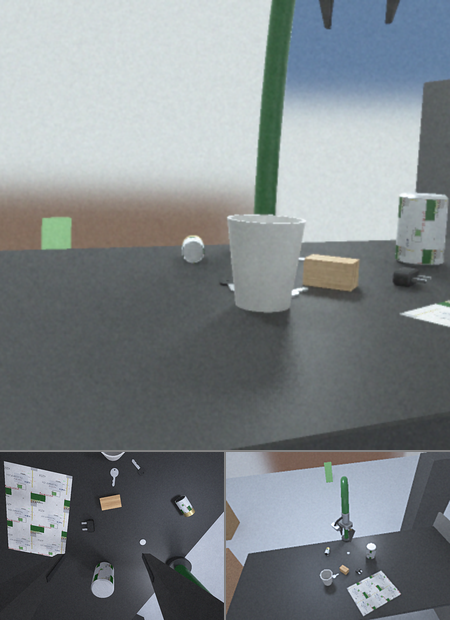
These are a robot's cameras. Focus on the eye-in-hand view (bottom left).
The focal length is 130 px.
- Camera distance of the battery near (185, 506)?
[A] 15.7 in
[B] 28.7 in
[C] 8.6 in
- [A]
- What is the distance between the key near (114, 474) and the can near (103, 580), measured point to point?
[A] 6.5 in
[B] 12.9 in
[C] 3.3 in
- [B]
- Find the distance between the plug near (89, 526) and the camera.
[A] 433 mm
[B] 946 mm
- [A]
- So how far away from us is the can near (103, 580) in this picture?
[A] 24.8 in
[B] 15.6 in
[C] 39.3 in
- [B]
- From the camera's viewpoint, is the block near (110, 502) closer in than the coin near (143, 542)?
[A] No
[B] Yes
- [B]
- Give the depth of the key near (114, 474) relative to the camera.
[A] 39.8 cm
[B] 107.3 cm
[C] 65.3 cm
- [A]
